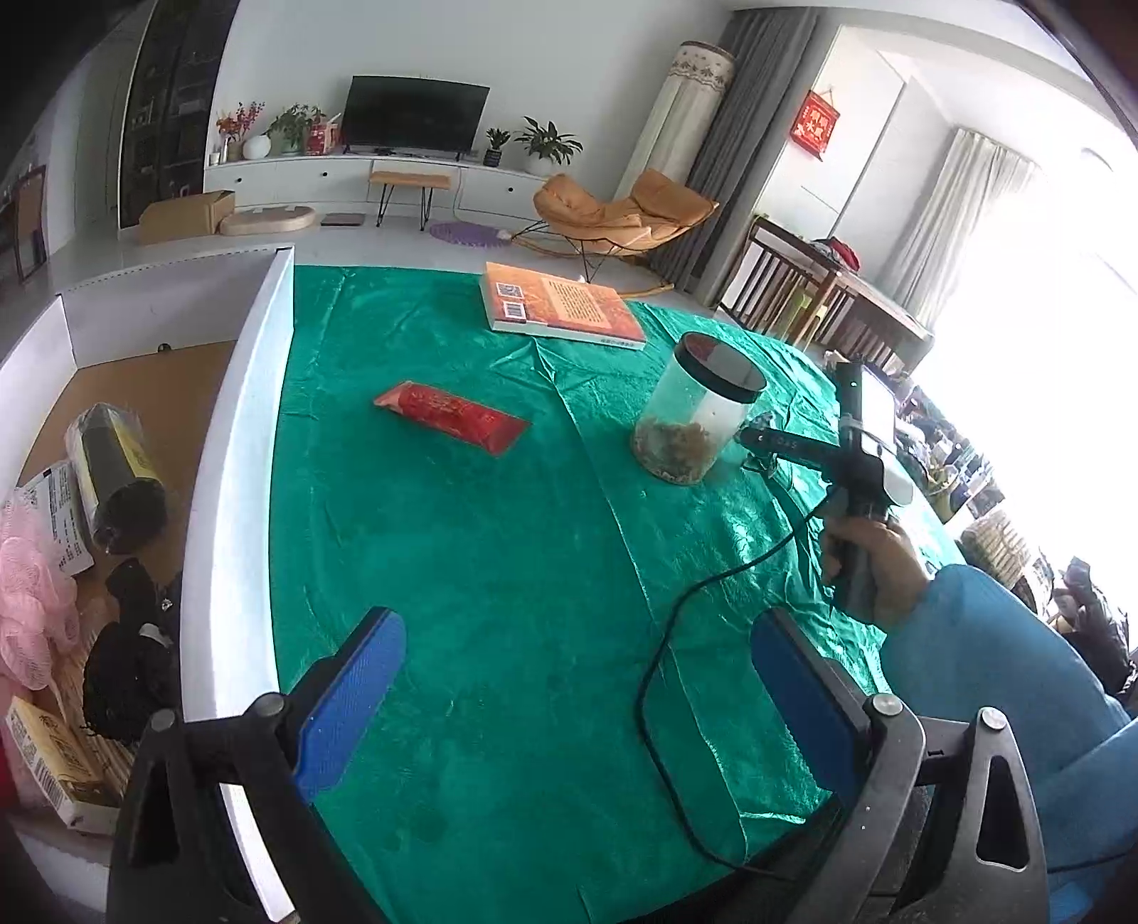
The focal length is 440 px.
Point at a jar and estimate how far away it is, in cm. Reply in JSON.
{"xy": [694, 420], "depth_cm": 34.7}
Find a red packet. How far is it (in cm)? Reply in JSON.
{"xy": [452, 416], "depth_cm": 31.5}
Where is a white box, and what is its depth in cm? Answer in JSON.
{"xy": [235, 498], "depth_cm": 16.2}
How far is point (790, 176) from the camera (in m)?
1.871
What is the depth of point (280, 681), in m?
0.179
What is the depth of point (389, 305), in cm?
45.1
